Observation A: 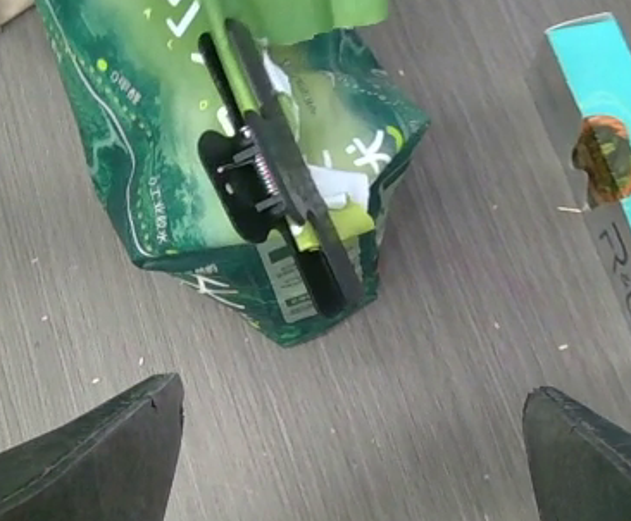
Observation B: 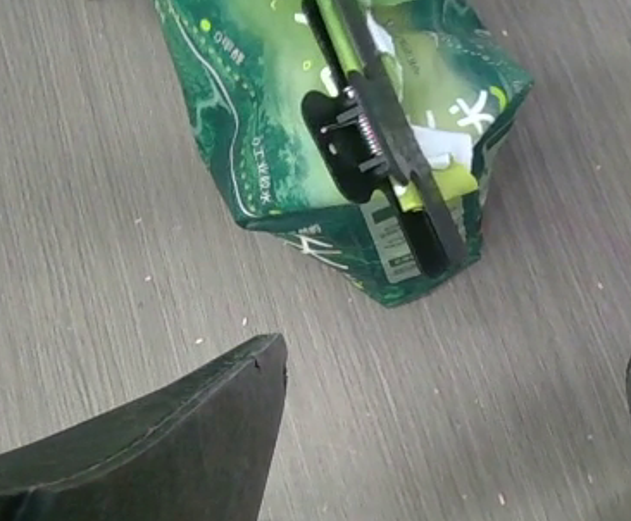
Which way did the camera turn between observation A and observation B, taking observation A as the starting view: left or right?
left

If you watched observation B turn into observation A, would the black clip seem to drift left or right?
left

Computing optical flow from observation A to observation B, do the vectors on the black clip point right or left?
right

